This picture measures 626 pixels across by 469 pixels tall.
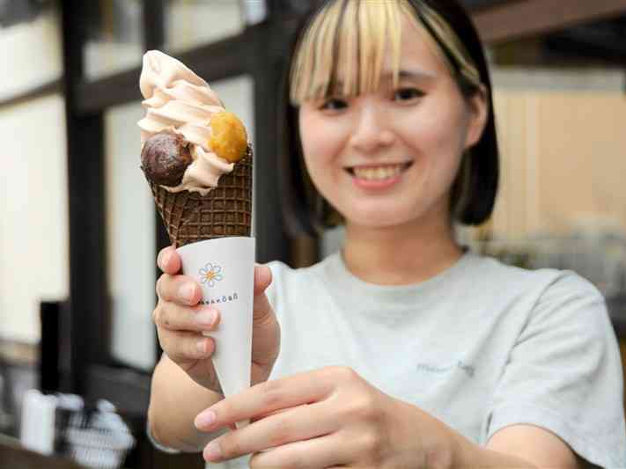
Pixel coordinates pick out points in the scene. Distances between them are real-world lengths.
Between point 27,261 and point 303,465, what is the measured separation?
4.89m

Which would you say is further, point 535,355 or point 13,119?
point 13,119

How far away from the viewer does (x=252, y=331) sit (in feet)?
3.04

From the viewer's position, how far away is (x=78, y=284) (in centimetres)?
486

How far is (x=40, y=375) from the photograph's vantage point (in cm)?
381

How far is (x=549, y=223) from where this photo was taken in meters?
7.47

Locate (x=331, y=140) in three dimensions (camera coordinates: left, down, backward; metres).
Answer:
(-0.03, -0.14, -1.23)

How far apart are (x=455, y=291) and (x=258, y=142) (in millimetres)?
2142

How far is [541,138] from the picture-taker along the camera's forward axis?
730cm

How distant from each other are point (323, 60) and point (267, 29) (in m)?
2.17

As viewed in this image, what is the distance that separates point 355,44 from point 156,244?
10.2 feet

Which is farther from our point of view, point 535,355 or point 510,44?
point 510,44

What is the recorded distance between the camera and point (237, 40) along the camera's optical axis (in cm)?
343

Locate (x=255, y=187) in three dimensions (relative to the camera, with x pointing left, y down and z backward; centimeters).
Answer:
(23, -19, -334)

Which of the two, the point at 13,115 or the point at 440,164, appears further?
the point at 13,115

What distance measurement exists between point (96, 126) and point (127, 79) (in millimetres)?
705

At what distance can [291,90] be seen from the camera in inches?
52.4

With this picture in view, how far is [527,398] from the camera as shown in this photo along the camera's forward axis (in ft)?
3.55

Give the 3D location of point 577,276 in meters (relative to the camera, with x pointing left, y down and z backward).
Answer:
(-0.40, 0.06, -1.25)

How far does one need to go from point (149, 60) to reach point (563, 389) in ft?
2.23

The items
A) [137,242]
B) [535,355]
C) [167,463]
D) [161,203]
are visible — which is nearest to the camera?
[161,203]

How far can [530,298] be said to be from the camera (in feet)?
3.95

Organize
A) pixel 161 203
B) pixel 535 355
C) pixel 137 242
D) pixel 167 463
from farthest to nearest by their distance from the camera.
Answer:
pixel 137 242 → pixel 167 463 → pixel 535 355 → pixel 161 203
